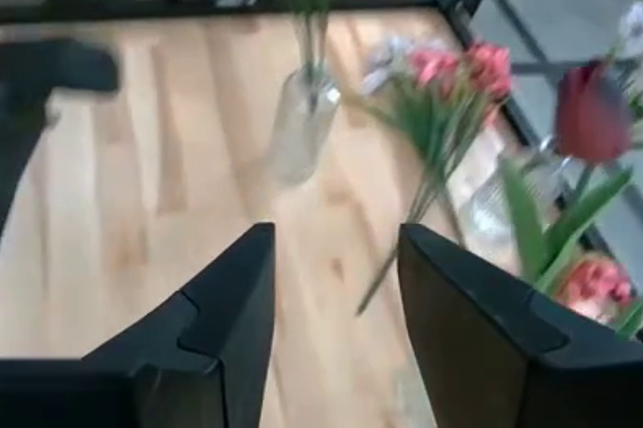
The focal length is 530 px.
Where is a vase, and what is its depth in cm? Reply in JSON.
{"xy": [310, 97], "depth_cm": 47.8}
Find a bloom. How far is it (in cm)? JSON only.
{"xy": [593, 113], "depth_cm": 23.6}
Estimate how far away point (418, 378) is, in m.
0.459
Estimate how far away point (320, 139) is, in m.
0.518
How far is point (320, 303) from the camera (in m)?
0.492
